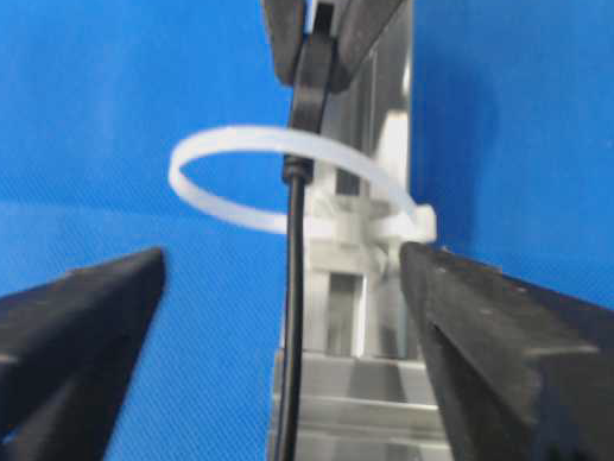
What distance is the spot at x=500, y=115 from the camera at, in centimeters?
It's about 24.1 centimeters away.
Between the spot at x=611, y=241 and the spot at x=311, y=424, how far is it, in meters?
roughly 0.106 meters
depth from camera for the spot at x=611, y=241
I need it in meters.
About 0.224 meters from the camera.
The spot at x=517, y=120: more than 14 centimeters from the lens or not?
Yes.
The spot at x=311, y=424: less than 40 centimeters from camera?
Yes.
